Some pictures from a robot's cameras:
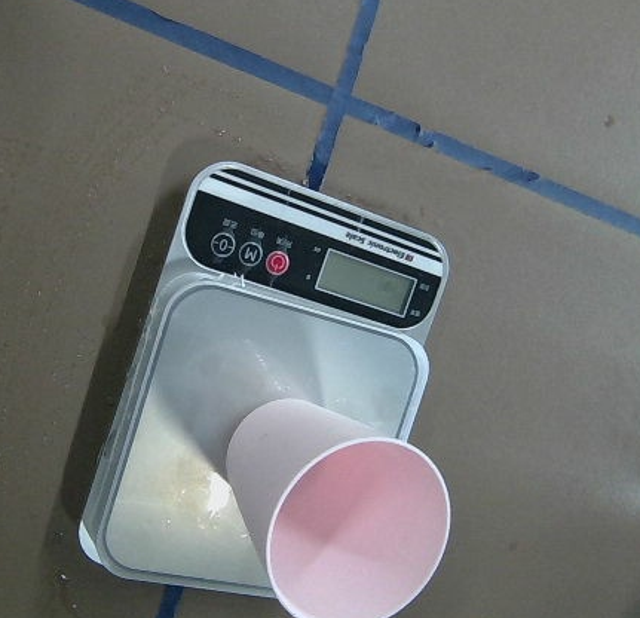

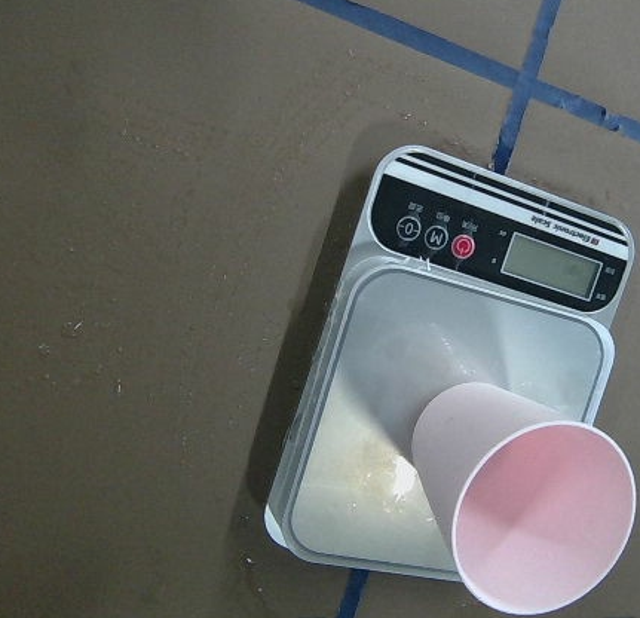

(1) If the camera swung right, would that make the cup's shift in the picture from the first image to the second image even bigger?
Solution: no
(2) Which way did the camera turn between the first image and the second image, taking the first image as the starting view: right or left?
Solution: left
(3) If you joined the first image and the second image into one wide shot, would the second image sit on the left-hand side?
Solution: yes
